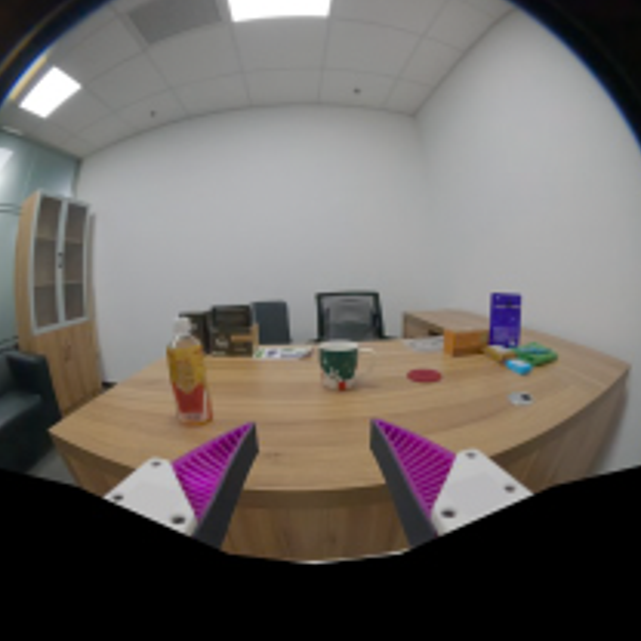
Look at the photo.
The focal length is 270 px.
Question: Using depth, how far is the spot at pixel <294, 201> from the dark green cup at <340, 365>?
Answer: The spot at pixel <294, 201> and the dark green cup at <340, 365> sit about 167.3 centimeters from each other.

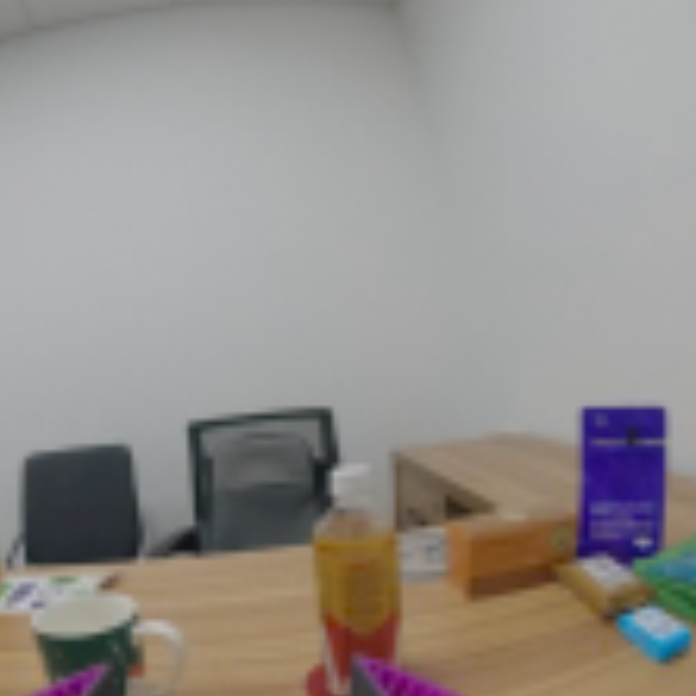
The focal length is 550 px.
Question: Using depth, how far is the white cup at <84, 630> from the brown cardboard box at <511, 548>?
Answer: The white cup at <84, 630> and the brown cardboard box at <511, 548> sit about 44.2 centimeters from each other.

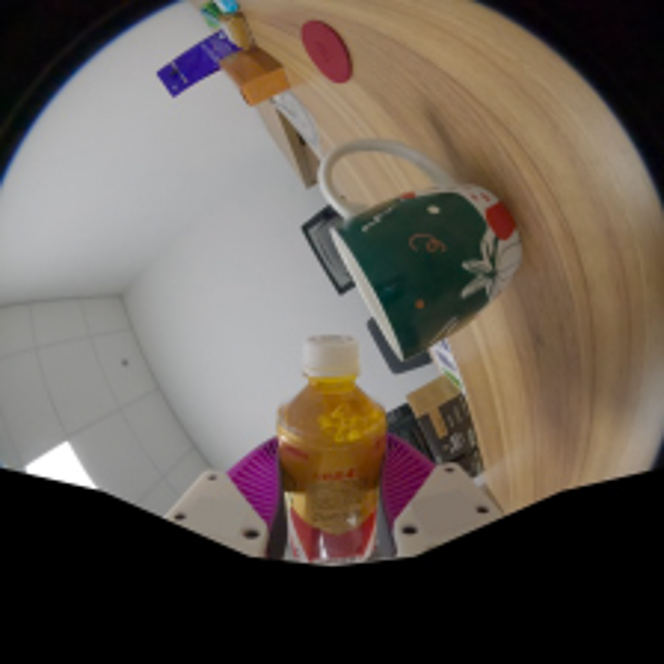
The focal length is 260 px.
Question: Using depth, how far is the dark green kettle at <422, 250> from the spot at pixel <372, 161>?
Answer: The dark green kettle at <422, 250> and the spot at pixel <372, 161> sit about 24.3 centimeters from each other.

